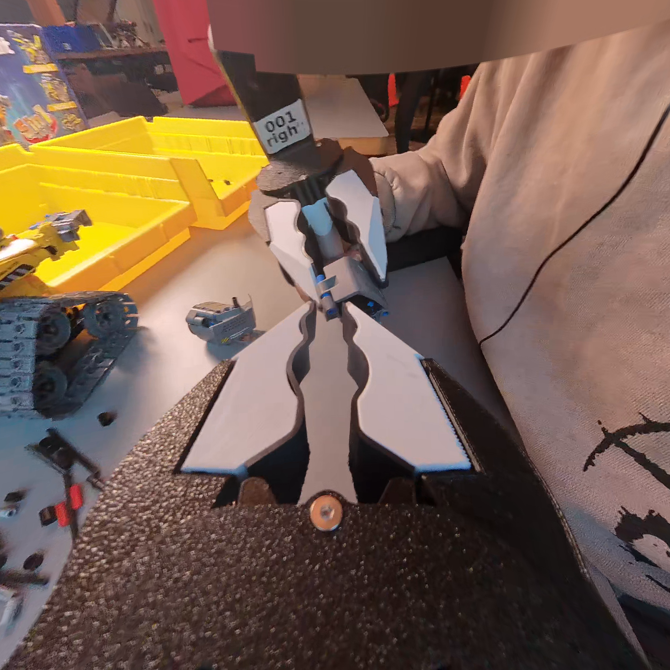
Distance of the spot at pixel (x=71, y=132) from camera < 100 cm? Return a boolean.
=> true
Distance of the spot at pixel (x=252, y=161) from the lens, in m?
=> That's 0.529 m.
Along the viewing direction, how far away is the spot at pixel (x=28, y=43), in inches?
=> The spot at pixel (x=28, y=43) sits about 16.9 in away.
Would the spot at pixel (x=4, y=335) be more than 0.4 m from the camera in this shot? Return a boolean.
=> false
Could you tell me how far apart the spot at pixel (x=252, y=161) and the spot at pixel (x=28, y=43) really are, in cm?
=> roughly 34.8 cm
